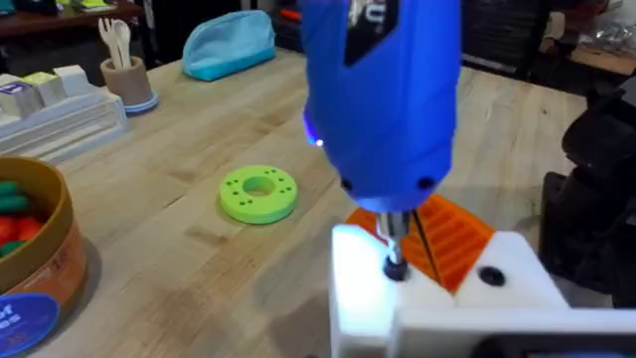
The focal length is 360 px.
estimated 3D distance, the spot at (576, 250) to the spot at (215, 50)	62.9 centimeters.
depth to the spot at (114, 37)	53.6 centimeters.
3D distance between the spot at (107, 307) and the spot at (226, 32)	54.0 centimeters.
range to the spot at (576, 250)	38.6 centimeters.
